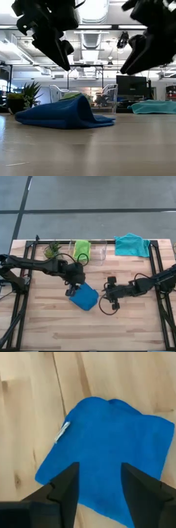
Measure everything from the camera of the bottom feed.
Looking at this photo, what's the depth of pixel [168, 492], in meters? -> Approximately 0.064 m.
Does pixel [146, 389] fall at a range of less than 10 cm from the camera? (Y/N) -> N.
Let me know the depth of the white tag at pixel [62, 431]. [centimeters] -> Approximately 22.1 cm.
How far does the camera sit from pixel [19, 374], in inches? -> Approximately 9.5 in.
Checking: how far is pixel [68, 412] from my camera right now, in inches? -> Approximately 9.2 in.
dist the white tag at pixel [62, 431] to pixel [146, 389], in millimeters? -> Approximately 149 mm.
